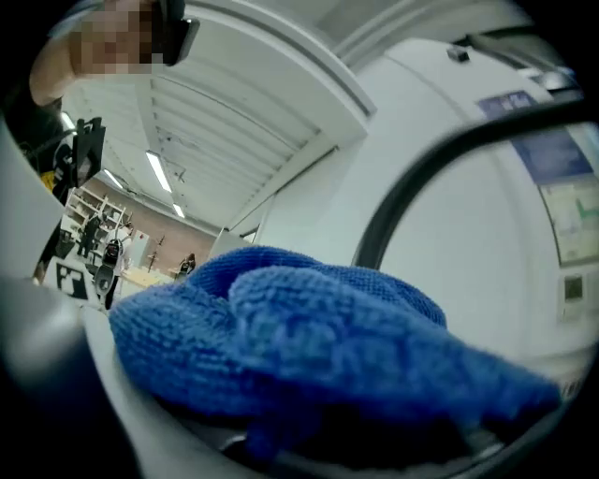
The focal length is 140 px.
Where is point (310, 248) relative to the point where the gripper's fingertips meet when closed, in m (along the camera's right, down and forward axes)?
(0.069, 0.009, 0.703)

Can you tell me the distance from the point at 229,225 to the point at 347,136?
4372mm

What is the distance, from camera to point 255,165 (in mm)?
1638

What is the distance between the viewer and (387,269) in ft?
1.42

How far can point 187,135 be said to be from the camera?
1.24m

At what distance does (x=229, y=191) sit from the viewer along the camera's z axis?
93.49 inches

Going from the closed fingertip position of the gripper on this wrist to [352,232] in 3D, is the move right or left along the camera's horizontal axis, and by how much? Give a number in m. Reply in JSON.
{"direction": "right", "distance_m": 0.243}

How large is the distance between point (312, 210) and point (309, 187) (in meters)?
0.28

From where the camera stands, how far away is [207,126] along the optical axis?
1.13 metres

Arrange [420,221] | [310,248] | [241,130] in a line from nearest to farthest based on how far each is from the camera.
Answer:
[420,221] < [310,248] < [241,130]

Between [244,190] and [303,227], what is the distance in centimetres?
177.5

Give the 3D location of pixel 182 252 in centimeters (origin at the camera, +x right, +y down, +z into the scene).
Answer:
(-425.0, 52.3, 423.9)

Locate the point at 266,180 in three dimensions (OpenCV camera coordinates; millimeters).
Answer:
(-470, -814, 1885)

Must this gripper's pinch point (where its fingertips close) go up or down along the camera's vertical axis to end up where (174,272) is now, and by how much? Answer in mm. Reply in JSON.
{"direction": "down", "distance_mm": 1107}

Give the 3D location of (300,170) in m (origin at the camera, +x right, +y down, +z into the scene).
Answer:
(0.013, -0.646, 1.285)

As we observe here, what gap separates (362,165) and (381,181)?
0.20 metres

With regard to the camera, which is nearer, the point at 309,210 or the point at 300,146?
the point at 309,210

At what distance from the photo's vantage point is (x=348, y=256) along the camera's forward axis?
1.891 feet

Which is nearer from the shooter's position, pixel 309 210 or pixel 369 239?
pixel 369 239

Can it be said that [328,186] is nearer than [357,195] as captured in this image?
No

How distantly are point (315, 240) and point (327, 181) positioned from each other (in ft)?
1.44

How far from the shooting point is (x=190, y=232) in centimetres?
449.7

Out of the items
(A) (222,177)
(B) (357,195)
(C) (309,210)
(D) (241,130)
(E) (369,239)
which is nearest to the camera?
(E) (369,239)

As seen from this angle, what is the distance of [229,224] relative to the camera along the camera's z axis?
431.2 cm

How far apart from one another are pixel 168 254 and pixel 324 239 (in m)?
5.79

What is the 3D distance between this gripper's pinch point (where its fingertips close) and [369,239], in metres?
0.08

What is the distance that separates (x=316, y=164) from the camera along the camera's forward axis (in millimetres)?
1170
